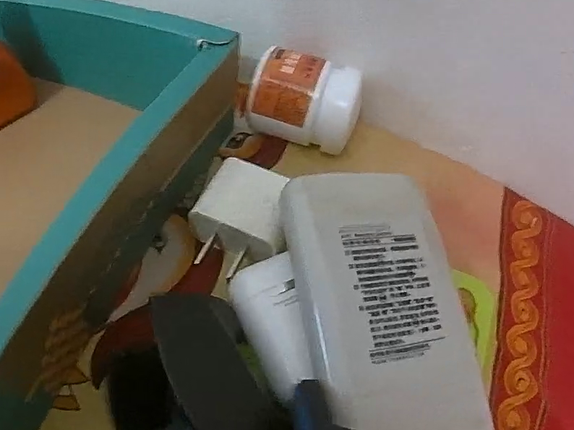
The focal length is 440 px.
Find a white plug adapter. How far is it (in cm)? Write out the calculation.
Pixel: (238, 210)
Endpoints: (224, 249), (273, 171)
Apparent size = √((273 − 224)² + (249 − 171)²) = 92 px
Actual size ≈ 3.5 cm
Distance from the camera = focal length × actual size ÷ apparent size = 440 × 3.5 ÷ 92 = 16.7 cm
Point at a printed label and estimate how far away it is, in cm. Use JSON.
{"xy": [390, 315], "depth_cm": 12.6}
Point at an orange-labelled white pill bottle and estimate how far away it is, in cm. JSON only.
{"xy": [305, 96], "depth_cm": 16.8}
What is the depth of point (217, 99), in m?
0.162
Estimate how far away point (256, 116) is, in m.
0.179
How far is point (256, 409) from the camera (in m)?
0.109
